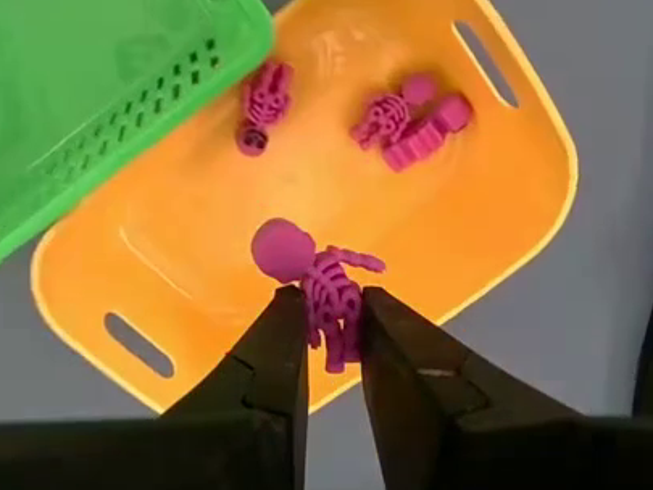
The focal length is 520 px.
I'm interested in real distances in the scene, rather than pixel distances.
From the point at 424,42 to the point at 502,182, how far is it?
5.5 centimetres

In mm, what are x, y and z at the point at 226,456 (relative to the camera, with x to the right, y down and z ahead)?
(-7, 14, 36)

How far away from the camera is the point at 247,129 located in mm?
185

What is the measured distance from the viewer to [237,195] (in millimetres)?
206

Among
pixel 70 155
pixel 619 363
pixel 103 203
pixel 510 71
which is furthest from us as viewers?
pixel 619 363

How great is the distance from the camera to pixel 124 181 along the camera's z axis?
19.4 cm

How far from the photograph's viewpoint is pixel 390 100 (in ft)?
0.625

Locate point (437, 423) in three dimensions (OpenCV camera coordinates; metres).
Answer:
(0.013, 0.022, 0.066)

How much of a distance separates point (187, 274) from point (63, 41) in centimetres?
10.0

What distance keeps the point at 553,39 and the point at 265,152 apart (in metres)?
0.115

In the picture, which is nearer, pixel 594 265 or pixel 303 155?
pixel 303 155

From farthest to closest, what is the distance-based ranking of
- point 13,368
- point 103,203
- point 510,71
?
1. point 13,368
2. point 103,203
3. point 510,71

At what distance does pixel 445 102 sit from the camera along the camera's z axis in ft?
0.624

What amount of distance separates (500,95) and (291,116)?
7.3cm

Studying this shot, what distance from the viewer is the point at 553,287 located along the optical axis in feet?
0.819

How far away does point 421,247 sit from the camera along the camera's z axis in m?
0.200

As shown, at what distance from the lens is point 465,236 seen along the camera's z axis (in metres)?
0.191

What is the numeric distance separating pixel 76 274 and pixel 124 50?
79mm

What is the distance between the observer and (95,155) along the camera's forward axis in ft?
0.489

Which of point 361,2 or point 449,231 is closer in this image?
point 361,2

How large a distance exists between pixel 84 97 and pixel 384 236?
0.125 meters

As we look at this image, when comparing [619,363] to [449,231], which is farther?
[619,363]

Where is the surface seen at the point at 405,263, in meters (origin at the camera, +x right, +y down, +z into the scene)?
(0.029, 0.007, 0.201)
